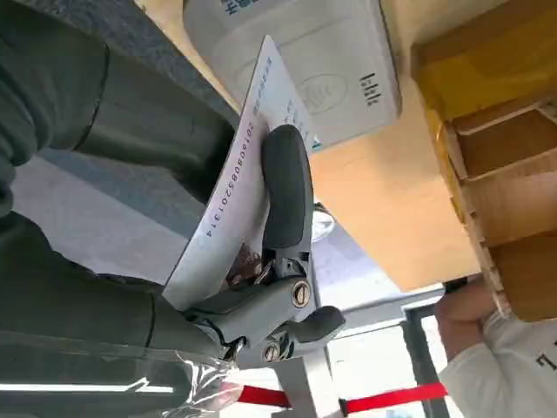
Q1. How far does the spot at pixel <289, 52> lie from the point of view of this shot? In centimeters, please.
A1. 19.3

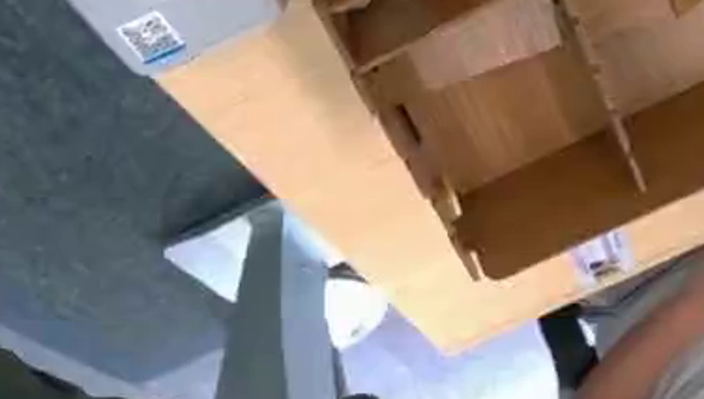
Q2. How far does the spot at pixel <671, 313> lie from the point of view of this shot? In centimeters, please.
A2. 95.8

